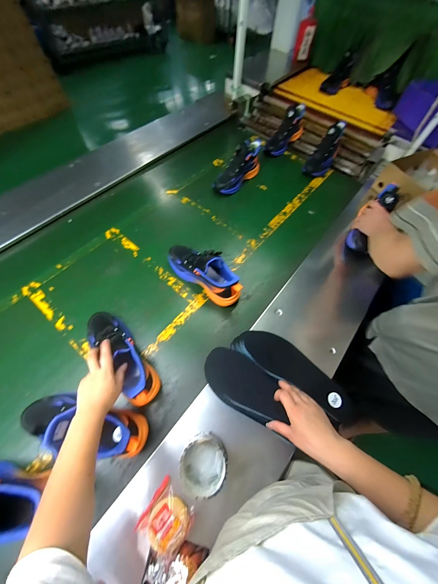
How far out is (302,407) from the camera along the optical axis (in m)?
0.37

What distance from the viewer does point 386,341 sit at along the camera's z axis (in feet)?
2.04

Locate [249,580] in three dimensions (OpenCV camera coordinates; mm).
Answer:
(26, 250, 189)

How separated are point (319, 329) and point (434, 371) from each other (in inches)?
16.36

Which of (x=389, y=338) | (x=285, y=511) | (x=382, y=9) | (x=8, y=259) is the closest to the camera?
(x=285, y=511)

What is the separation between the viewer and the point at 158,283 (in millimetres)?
700

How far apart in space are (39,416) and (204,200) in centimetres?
84.2

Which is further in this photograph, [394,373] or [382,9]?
[382,9]

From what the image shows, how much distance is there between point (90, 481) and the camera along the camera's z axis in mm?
293

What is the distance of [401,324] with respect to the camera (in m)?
0.58

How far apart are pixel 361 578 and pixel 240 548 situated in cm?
10.9

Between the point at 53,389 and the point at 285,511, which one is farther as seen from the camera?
the point at 53,389

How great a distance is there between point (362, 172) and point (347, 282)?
78.8 centimetres

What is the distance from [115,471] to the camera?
468mm

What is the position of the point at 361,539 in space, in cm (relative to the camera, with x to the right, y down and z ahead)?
(12.4, 21.4, 18.9)

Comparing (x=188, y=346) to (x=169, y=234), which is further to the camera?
(x=169, y=234)

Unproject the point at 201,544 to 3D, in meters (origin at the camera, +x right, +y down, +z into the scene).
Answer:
(-0.034, 0.484, 0.417)

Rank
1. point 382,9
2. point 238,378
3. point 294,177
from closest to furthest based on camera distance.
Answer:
1. point 238,378
2. point 294,177
3. point 382,9

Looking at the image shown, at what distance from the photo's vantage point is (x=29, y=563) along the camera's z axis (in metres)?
0.21

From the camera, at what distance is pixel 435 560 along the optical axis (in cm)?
16.0

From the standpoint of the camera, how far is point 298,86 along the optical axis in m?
1.34

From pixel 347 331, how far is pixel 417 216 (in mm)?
516

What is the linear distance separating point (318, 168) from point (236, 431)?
3.673 ft
